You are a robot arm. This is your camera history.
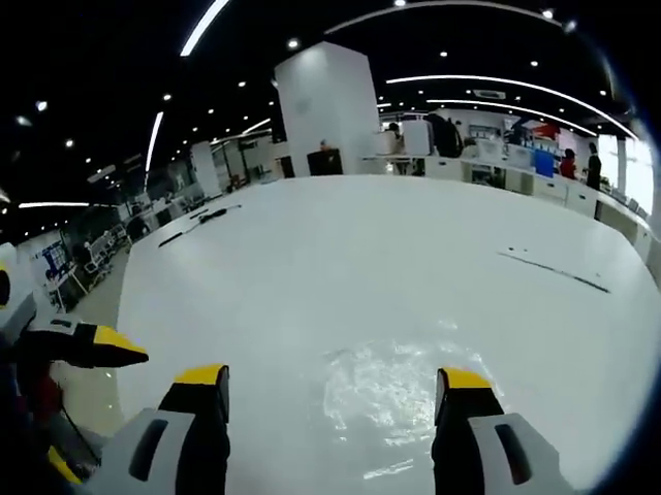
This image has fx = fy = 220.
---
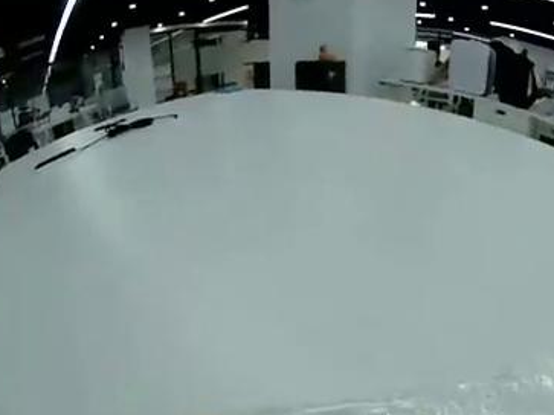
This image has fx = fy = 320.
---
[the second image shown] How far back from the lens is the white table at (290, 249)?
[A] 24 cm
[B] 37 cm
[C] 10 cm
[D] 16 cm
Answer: A
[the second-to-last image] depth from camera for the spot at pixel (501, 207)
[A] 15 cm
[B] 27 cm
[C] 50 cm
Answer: C
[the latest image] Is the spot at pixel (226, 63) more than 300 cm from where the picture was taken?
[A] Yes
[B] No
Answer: A
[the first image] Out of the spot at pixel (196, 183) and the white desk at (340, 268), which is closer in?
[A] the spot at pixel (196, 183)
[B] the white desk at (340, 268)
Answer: B
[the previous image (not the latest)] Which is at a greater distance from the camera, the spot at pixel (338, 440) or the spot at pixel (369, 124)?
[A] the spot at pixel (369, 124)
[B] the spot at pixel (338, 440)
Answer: A
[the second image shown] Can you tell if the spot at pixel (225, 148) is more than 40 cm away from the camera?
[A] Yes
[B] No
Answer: A
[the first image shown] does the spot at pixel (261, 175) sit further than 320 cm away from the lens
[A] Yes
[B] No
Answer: A
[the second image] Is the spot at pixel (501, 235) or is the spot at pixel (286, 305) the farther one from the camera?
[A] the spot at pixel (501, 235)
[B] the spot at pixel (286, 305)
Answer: A
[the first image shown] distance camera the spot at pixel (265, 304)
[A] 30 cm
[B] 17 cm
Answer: A
